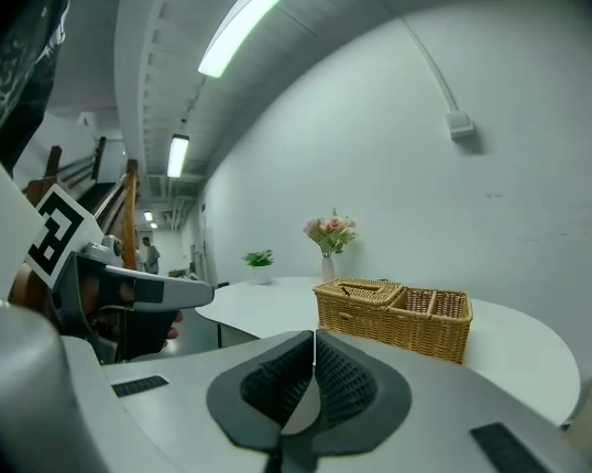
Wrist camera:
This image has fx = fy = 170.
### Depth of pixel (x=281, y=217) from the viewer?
I'd estimate 1218 mm.

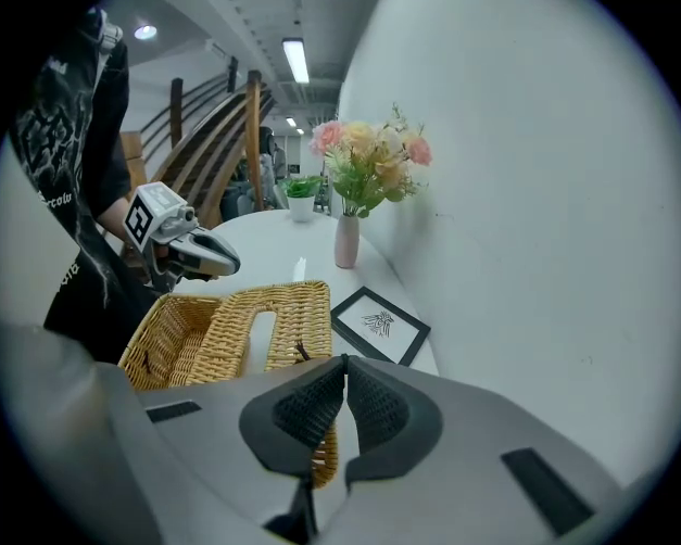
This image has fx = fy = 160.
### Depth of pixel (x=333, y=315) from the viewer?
I'd estimate 283 mm.

